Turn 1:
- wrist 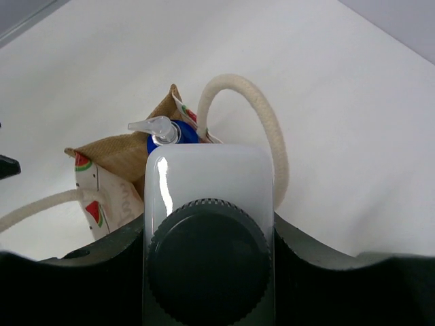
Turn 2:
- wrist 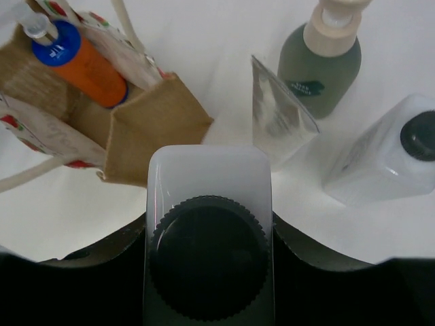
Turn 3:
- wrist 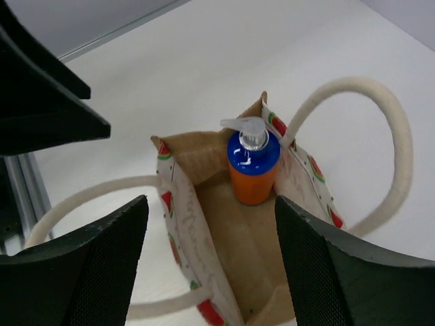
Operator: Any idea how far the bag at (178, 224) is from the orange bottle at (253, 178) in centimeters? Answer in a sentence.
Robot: In the real scene, the bag at (178, 224) and the orange bottle at (253, 178) are separated by 9.3 cm, point to point.
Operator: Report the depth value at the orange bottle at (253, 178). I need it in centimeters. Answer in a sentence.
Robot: In camera coordinates, the orange bottle at (253, 178) has a depth of 28.8 cm.
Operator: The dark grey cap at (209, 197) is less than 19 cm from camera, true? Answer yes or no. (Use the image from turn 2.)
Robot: yes
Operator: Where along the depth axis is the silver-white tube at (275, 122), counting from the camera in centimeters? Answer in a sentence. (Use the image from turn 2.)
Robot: The estimated depth of the silver-white tube at (275, 122) from the camera is 22.8 cm.
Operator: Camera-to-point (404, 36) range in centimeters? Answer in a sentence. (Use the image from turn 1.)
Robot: The camera is separated from point (404, 36) by 44.2 cm.
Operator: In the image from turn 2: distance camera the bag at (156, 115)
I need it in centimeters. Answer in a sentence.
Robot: The distance from the camera to the bag at (156, 115) is 30.1 cm.
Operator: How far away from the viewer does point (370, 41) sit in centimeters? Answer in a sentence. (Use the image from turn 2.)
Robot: The distance between the camera and point (370, 41) comes out to 39.2 cm.
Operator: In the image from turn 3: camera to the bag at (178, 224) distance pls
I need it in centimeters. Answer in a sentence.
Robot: From the lens, the bag at (178, 224) is about 26.7 cm away.
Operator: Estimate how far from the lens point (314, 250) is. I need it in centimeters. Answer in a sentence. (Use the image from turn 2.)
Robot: Along the camera's viewing axis, point (314, 250) is 7.9 cm out.
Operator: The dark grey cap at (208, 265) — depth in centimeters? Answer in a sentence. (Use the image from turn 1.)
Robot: The distance between the camera and the dark grey cap at (208, 265) comes out to 7.5 cm.
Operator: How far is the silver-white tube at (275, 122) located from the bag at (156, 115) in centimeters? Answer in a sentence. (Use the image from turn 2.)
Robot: The distance from the silver-white tube at (275, 122) to the bag at (156, 115) is 14.0 cm.
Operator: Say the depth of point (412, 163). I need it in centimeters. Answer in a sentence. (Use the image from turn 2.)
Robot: Relative to the camera, point (412, 163) sits at a depth of 19.6 cm.
